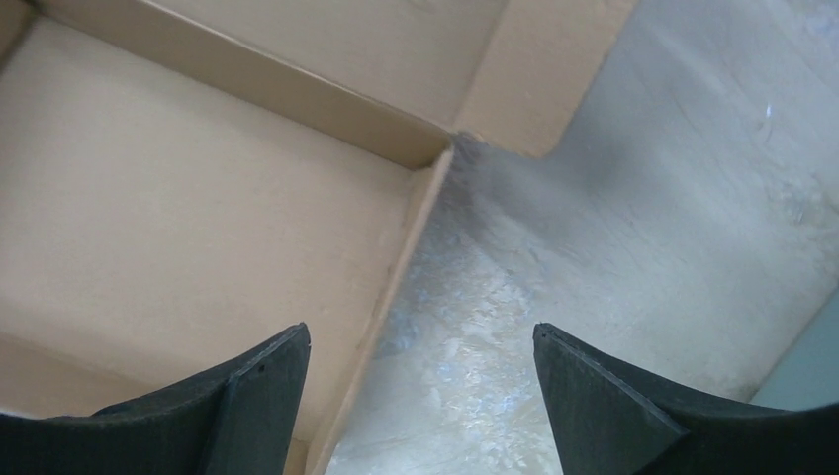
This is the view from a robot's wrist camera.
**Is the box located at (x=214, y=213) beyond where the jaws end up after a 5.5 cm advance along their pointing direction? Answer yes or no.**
Yes.

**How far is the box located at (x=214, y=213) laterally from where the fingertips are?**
Close to 13.3 cm left.

